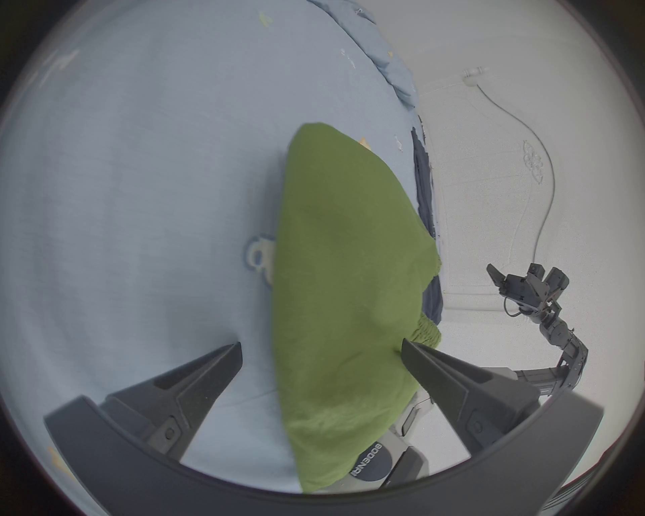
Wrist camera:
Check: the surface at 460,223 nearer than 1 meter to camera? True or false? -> true
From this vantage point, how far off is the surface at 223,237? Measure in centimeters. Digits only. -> 8.7
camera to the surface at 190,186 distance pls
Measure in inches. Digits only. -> 2.9
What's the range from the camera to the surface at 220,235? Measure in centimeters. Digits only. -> 8.5
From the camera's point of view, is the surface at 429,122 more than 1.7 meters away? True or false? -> false
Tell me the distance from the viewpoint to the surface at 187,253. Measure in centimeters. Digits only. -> 7.3
